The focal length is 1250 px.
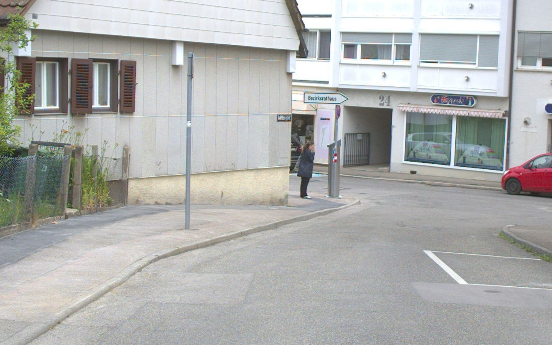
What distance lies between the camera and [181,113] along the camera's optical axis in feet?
86.8

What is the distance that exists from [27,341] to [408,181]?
39.6 m

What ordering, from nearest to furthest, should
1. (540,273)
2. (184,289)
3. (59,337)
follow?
1. (59,337)
2. (184,289)
3. (540,273)

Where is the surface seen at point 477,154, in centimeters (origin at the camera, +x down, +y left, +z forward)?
(-83, -930, 5767)

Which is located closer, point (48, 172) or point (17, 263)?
point (17, 263)

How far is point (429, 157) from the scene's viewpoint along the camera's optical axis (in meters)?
50.5

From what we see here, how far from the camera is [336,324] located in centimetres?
1126

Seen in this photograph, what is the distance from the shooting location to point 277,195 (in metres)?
29.7

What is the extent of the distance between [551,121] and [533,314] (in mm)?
34919

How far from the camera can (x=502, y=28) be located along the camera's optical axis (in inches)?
1867

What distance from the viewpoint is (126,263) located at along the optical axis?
1583 cm

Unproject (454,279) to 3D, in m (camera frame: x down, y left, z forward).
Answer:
(1.36, -2.28, 15.96)

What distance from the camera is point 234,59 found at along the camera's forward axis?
91.9ft

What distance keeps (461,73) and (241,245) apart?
3011 centimetres

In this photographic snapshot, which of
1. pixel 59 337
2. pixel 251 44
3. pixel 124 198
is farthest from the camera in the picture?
pixel 251 44

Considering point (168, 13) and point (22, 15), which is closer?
point (22, 15)

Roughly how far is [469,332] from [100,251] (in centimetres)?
717

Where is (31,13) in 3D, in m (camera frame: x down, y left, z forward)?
(-2.47, 3.82, 19.45)

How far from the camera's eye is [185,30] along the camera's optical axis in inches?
1029

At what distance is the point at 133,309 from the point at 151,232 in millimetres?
8331

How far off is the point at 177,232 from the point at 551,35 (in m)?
29.0

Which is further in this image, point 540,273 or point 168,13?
point 168,13

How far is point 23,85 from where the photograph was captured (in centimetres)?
1911
